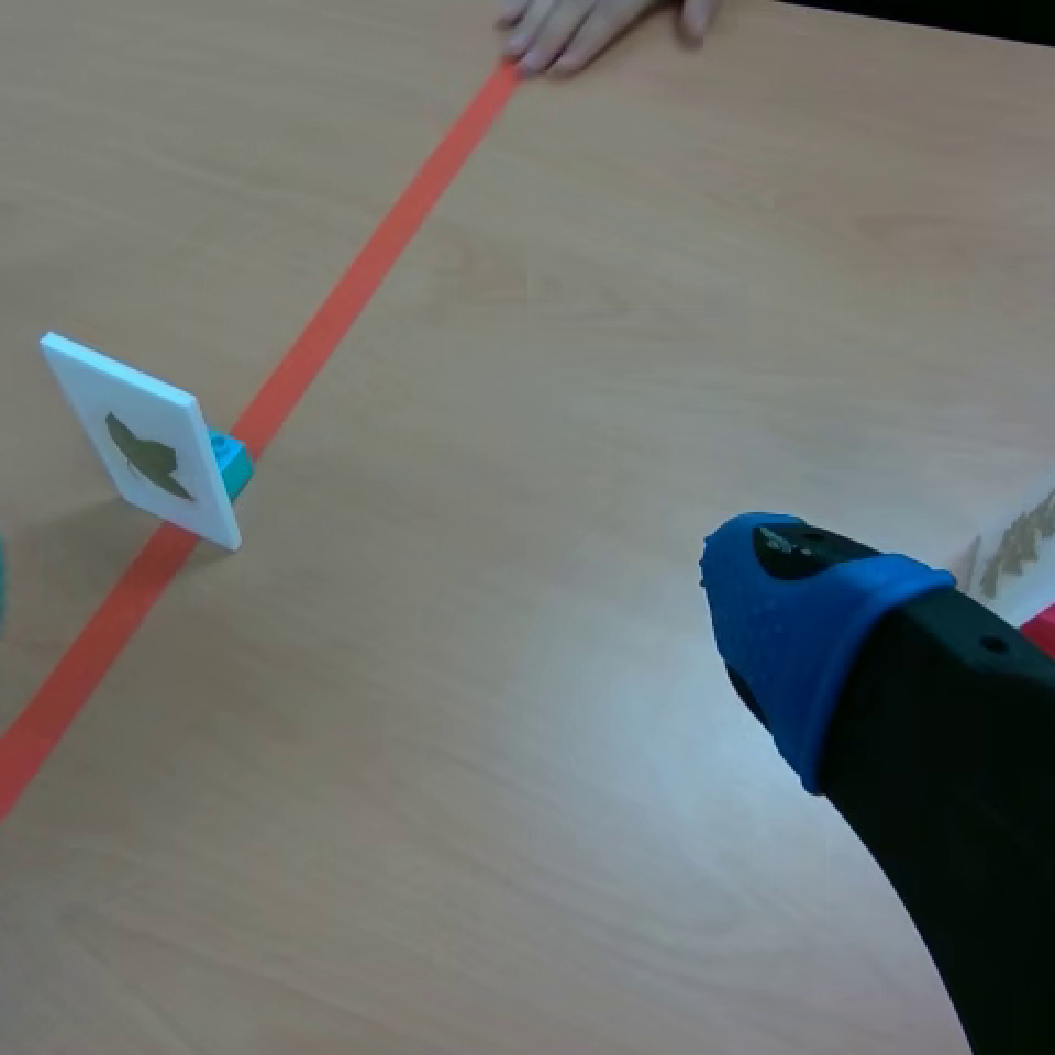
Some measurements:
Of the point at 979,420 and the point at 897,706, the point at 897,706 is higher.
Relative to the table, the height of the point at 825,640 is 22.3 cm.
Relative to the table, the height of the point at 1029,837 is 23.6 cm.
